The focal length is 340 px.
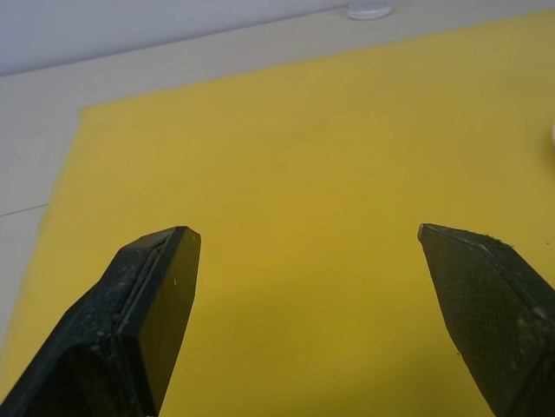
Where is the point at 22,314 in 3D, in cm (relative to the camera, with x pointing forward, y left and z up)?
(16.8, 12.7, -5.1)

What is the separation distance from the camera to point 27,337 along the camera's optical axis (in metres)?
0.157

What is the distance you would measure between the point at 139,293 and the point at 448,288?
0.071 metres

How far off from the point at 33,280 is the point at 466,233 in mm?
206

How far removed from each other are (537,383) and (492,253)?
24 millimetres

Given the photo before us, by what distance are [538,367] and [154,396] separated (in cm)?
6.7

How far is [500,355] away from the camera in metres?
0.066

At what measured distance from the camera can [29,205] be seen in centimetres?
25.5

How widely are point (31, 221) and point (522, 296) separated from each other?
0.929 feet

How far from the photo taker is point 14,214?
249mm

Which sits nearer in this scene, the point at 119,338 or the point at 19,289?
the point at 119,338

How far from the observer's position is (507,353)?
6.4 cm

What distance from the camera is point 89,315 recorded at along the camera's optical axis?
59mm

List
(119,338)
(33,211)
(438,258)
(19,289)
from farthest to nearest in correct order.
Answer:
(33,211)
(19,289)
(438,258)
(119,338)

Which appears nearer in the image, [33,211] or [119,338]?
[119,338]

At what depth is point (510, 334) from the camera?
0.063m

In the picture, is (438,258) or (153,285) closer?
(153,285)

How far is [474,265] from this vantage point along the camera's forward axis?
2.91 inches

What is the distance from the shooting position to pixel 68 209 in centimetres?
22.0

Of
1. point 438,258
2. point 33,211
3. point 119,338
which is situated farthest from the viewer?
point 33,211

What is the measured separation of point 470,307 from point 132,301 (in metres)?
0.070

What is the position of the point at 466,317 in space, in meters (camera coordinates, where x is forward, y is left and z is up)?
(0.076, -0.042, -0.024)

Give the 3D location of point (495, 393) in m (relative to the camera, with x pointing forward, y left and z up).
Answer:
(0.067, -0.042, -0.036)
